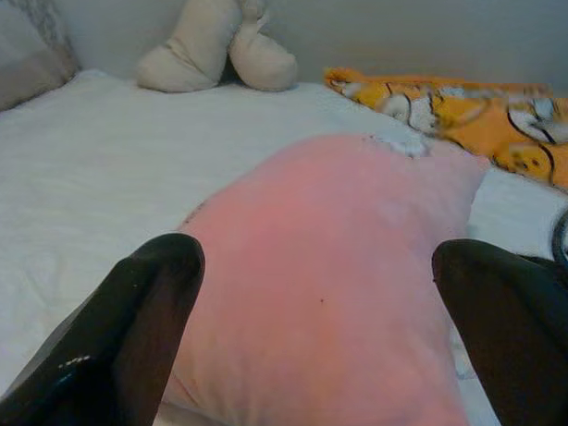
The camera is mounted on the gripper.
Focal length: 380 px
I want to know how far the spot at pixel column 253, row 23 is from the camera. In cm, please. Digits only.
102.6
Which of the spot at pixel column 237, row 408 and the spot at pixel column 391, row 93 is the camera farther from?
spot at pixel column 391, row 93
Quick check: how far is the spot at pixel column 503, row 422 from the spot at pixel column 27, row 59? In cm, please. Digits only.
114.2
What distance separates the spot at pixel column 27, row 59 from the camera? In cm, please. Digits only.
91.1
